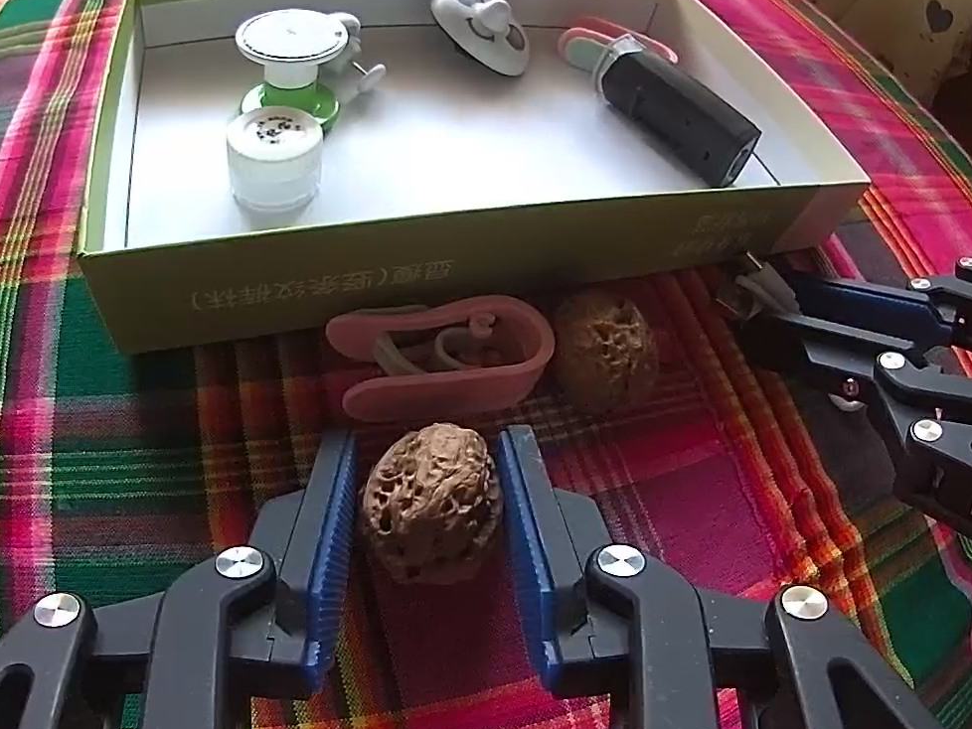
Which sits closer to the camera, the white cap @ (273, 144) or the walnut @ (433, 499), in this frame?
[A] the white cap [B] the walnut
[B]
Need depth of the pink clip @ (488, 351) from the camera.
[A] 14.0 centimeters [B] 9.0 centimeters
[A]
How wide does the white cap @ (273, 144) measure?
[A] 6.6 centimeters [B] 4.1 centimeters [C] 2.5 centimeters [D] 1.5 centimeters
[C]
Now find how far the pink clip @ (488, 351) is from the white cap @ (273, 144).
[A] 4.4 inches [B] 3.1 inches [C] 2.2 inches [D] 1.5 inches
[B]
